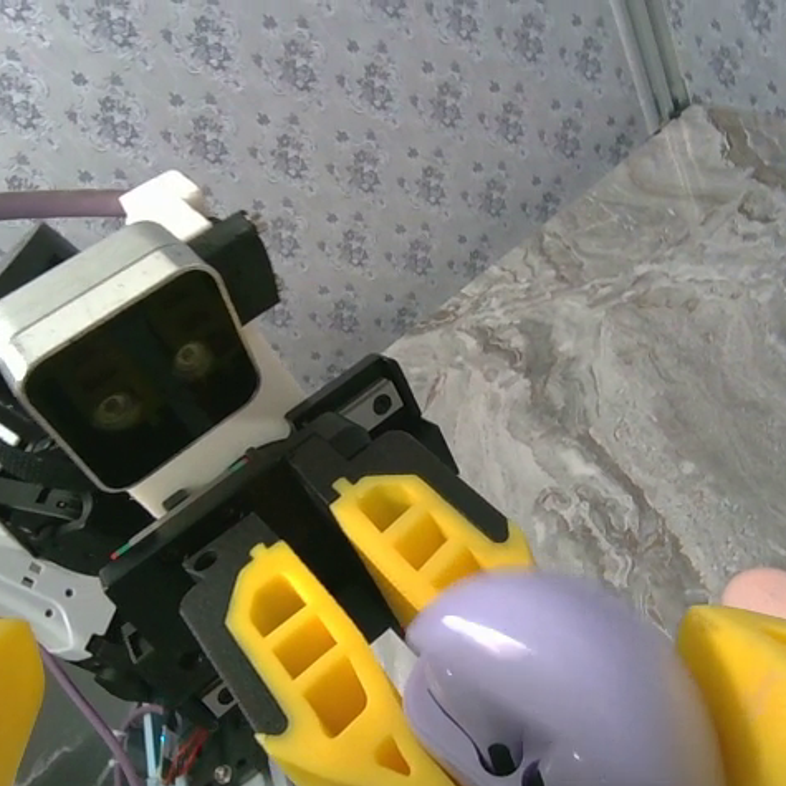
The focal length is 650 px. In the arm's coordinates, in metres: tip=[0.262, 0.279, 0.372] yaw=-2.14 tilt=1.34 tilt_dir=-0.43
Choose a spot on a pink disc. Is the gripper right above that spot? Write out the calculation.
Pink disc: at (768, 591)
Going straight down, the gripper lands at: (422, 697)
Gap right in the picture ≈ 0.086 m
Gap up in the picture ≈ 0.159 m
Picture right, in the arm's axes = (cos(yaw), sin(yaw)) = (cos(-2.14), sin(-2.14)) = (-0.539, -0.842)
Picture up, in the arm's axes = (-sin(yaw), cos(yaw)) = (0.842, -0.539)
Move = gap right × picture right + gap up × picture up = 0.086 × (-0.539, -0.842) + 0.159 × (0.842, -0.539) = (0.088, -0.158) m
Goal = tip + move = (0.262, 0.279) + (0.088, -0.158) = (0.350, 0.121) m
Distance to move = √(0.088² + (-0.158)²) = 0.181 m
Lined up (within 0.02 m)? 0.181 ≥ 0.02, so no
